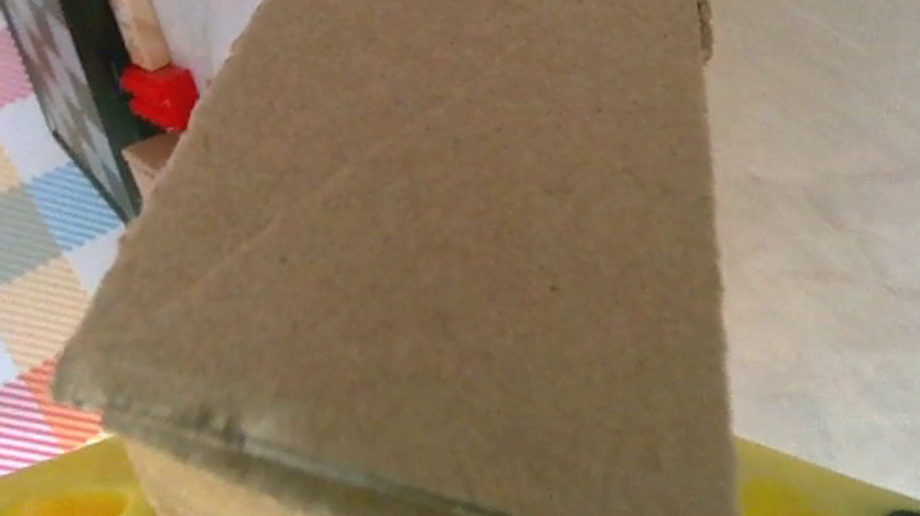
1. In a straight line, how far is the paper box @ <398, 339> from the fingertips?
41 mm
